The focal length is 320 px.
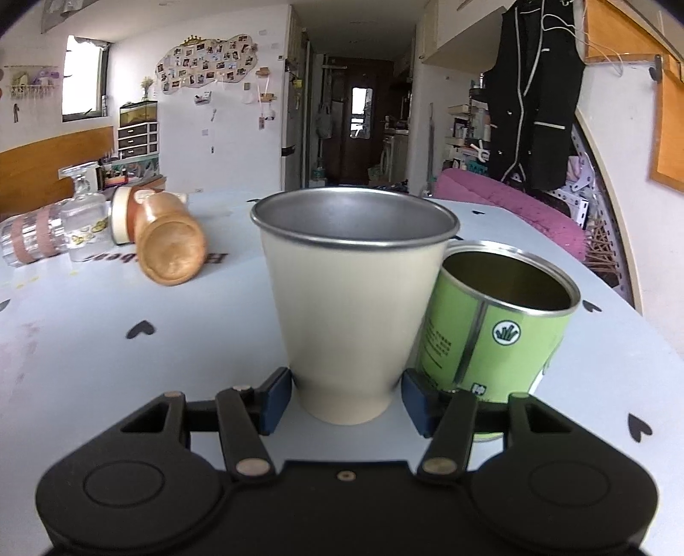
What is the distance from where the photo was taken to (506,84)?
2.325 feet

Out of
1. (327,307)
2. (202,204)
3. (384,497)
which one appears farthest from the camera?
(202,204)

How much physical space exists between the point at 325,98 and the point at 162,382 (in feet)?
14.172

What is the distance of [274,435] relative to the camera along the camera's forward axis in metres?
0.143

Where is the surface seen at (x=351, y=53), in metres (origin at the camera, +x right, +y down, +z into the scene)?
(0.024, -3.070, 3.164)

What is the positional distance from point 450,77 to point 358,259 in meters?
2.497

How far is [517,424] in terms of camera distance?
0.069m

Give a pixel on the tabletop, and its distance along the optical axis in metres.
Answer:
(86, 364), 0.162 metres

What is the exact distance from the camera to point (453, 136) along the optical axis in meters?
1.671

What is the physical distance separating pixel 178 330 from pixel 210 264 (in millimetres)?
114

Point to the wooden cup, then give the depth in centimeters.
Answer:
(171, 248), 25.3 centimeters

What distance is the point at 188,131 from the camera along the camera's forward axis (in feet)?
6.888

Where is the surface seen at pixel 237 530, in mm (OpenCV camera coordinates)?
(-18, 37, 38)

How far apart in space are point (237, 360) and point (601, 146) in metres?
0.740

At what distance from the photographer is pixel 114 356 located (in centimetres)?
17.5

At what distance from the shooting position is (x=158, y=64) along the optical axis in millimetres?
1753

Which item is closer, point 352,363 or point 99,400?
point 352,363

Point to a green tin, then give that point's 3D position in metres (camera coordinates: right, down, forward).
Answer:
[498,325], at (0.053, 0.010, 0.105)

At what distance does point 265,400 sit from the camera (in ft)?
0.325

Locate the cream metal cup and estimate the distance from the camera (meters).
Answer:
(353, 308), 0.097 meters

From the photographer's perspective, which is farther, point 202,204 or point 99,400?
point 202,204
